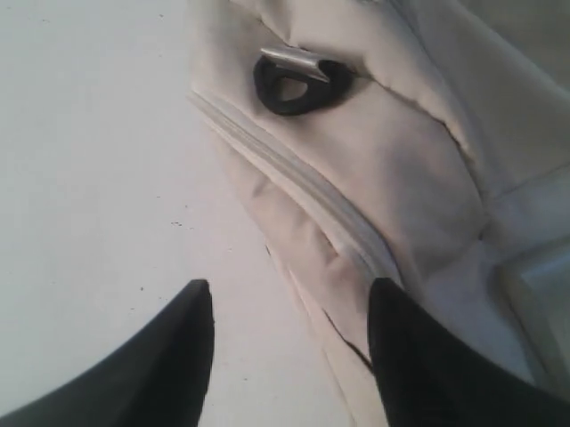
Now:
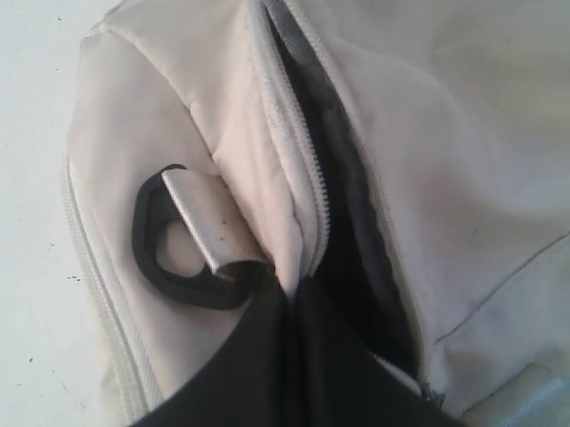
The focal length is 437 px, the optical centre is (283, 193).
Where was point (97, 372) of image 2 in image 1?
hidden
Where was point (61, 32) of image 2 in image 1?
[162, 27]
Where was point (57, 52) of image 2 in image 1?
[158, 43]
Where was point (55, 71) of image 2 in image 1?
[157, 59]
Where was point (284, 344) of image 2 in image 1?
on the gripper
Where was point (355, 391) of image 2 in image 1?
on the gripper
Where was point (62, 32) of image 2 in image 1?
[163, 27]
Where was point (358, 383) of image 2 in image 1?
on the gripper
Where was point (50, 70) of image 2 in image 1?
[153, 58]
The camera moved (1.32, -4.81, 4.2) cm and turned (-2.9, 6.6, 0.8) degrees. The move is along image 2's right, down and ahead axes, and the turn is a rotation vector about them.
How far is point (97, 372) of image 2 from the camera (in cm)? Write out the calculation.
In image 1: hidden, so can't triangulate
Estimated depth: about 28.3 cm
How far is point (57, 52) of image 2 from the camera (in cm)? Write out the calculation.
In image 1: (158, 43)
Lens distortion: small
With the camera's turn undone = (158, 43) rotated by (2.9, -6.6, -0.8) degrees = (96, 13)
Disparity in x = 96 - 57 = 39 px
Pixels from centre = 96 - 283 = -187 px
Depth = (focal length * move right - pixels from centre * move ahead) / disparity = (437 * 1.32 - (-187) * 4.2) / 39 = (576.84 - (-785.4)) / 39 = 1362.24 / 39 = 34.9 cm
